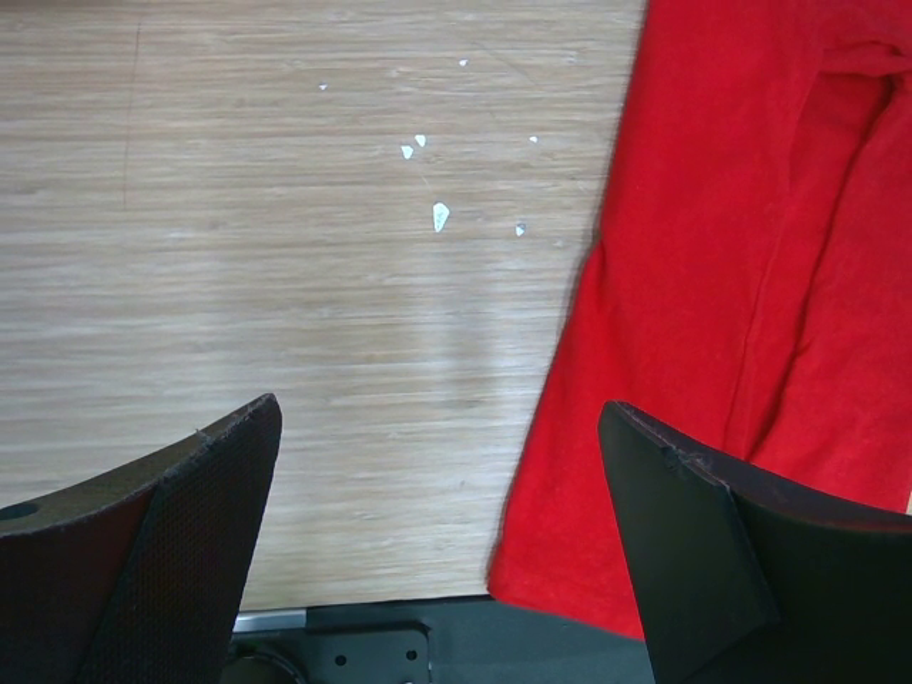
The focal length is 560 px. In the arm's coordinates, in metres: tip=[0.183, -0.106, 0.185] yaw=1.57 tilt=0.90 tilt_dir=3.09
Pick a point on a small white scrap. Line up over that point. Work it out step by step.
Small white scrap: pixel (442, 213)
Where the gripper would land: (425, 383)
Gap right in the picture ~ 0.009 m
Gap up in the picture ~ 0.097 m
Picture right, in the arm's axes = (cos(yaw), sin(yaw)) = (cos(1.57), sin(1.57)) = (0.001, 1.000)
Picture up, in the arm's axes = (-sin(yaw), cos(yaw)) = (-1.000, 0.001)
Move = gap right * picture right + gap up * picture up = 0.009 * (0.001, 1.000) + 0.097 * (-1.000, 0.001) = (-0.097, 0.009) m
Target = tip + move = (0.183, -0.106) + (-0.097, 0.009) = (0.086, -0.097) m
Length of the move = sqrt((-0.097)**2 + 0.009**2) = 0.097 m
Already lined up (within 0.02 m)? 0.097 >= 0.02, so no
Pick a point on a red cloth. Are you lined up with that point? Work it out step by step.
Red cloth: pixel (743, 309)
Where the gripper would land: (425, 383)
Gap right in the picture ~ 0.189 m
Gap up in the picture ~ 0.043 m
Picture right, in the arm's axes = (cos(yaw), sin(yaw)) = (cos(1.57), sin(1.57)) = (0.001, 1.000)
Picture up, in the arm's axes = (-sin(yaw), cos(yaw)) = (-1.000, 0.001)
Move = gap right * picture right + gap up * picture up = 0.189 * (0.001, 1.000) + 0.043 * (-1.000, 0.001) = (-0.043, 0.189) m
Target = tip + move = (0.183, -0.106) + (-0.043, 0.189) = (0.140, 0.083) m
Length of the move = sqrt((-0.043)**2 + 0.189**2) = 0.194 m
Lined up (within 0.02 m)? 0.194 >= 0.02, so no
